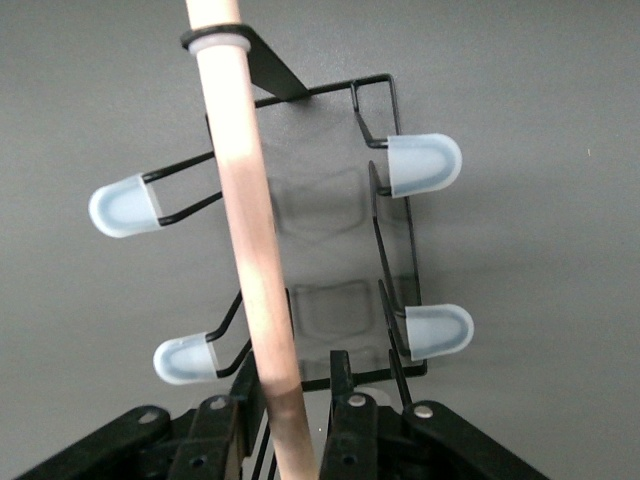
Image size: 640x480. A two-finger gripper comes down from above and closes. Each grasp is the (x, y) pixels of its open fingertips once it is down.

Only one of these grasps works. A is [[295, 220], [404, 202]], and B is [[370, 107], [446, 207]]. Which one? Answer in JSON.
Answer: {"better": "B", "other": "finger_hits_object"}

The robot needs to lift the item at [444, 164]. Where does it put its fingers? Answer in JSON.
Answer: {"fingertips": [[354, 166], [470, 158]]}

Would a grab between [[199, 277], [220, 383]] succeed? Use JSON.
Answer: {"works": true}

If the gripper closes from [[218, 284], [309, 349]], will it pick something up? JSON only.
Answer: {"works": false, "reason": "slips"}

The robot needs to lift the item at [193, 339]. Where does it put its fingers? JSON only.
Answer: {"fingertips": [[168, 300], [257, 364]]}

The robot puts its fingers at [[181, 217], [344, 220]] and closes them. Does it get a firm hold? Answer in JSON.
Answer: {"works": false, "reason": "finger_hits_object"}

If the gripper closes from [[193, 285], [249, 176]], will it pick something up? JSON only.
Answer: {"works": false, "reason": "slips"}

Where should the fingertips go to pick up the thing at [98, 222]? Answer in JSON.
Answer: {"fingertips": [[162, 139], [172, 251]]}

